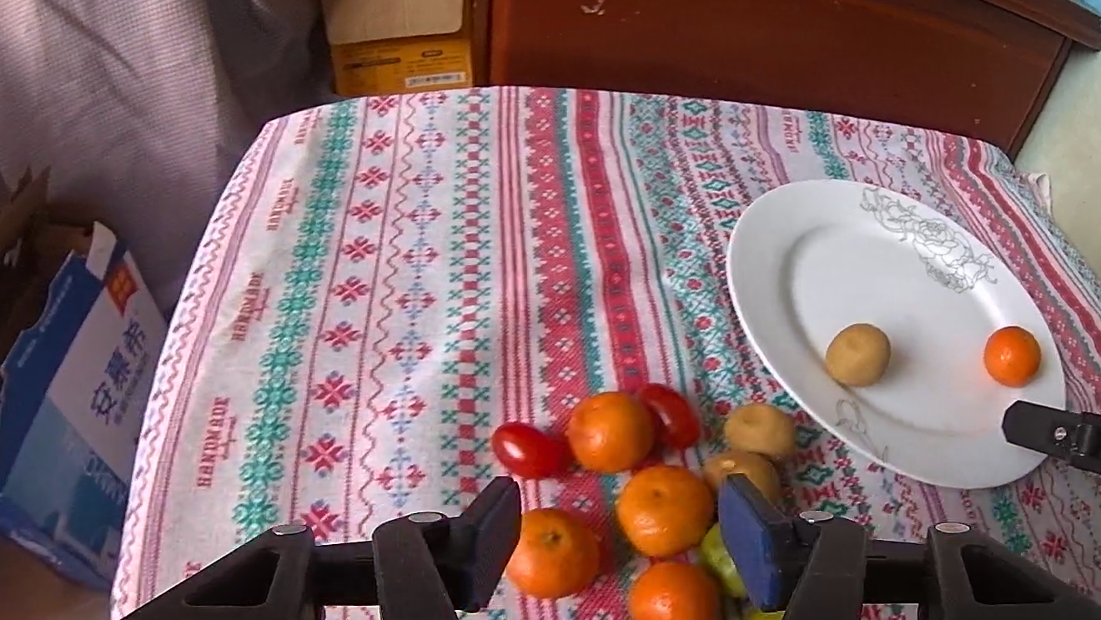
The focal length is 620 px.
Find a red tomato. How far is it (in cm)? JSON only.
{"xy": [535, 455], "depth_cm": 22.3}
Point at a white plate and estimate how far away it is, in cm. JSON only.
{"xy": [827, 255], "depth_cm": 33.0}
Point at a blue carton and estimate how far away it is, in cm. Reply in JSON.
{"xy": [94, 319], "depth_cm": 35.1}
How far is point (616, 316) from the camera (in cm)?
28.3
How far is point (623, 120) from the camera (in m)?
0.37
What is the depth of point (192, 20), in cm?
33.3
